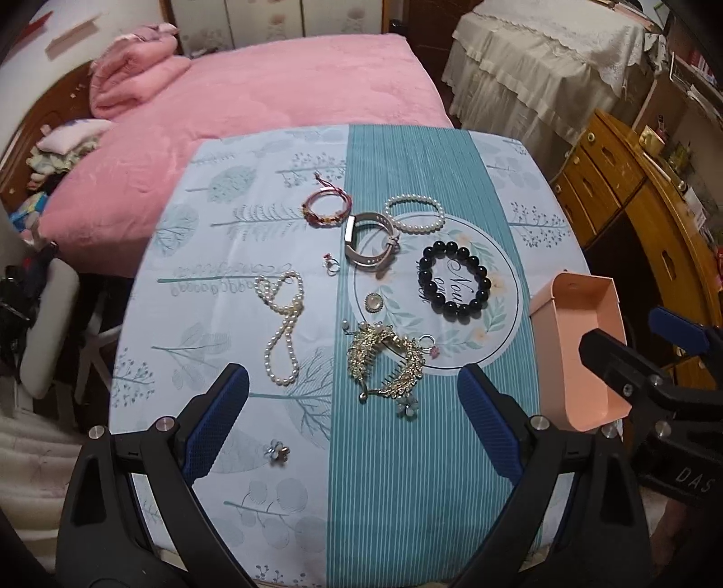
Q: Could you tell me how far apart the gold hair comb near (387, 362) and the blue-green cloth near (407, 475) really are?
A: Around 114 millimeters
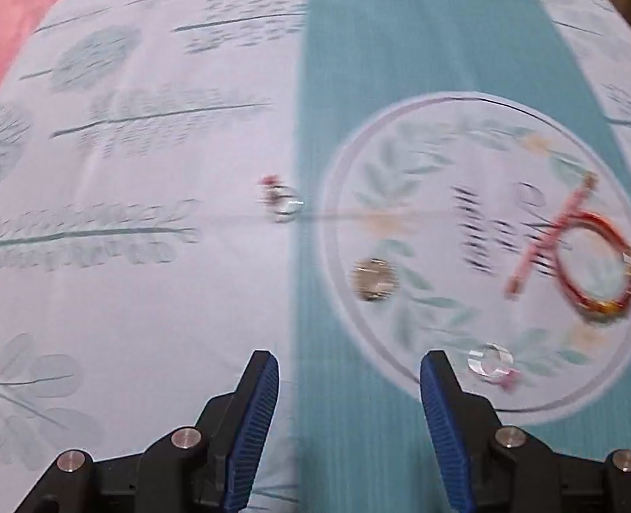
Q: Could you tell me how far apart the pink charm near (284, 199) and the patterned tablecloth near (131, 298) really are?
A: Around 96 millimeters
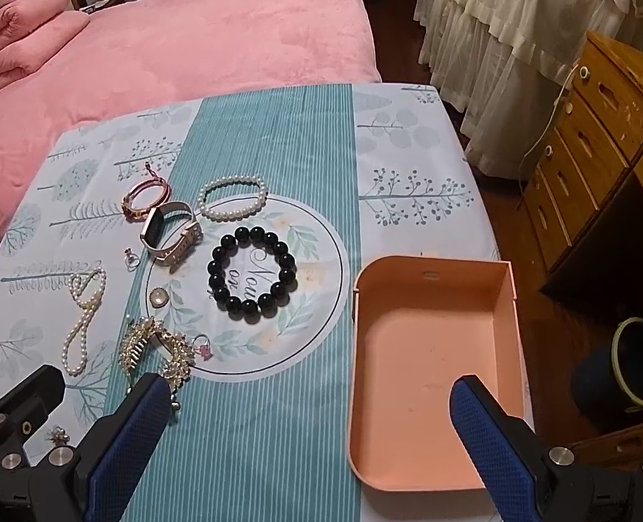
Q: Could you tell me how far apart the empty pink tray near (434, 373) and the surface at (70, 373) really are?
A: Around 343 millimeters
